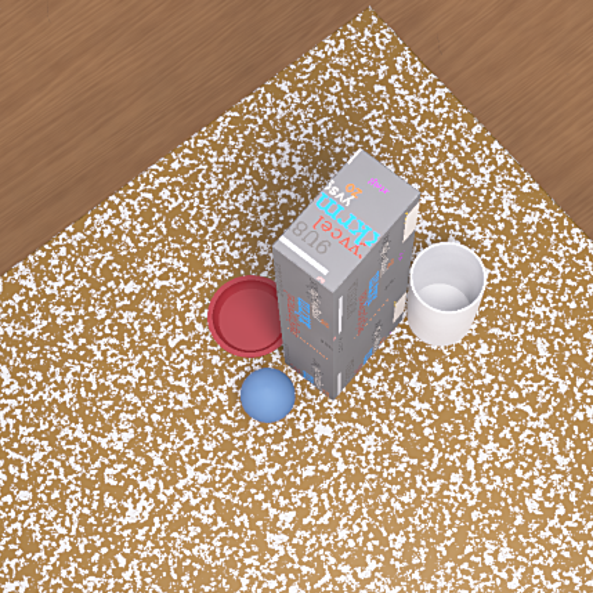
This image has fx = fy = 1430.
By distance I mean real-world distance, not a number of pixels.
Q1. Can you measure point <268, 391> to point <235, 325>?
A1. Approximately 7.8 cm

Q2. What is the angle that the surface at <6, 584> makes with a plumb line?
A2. Approximately 90 degrees

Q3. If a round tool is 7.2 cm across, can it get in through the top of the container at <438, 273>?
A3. No

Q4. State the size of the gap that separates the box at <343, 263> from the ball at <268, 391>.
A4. Approximately 1.1 cm

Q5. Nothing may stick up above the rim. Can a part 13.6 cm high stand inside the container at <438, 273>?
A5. No

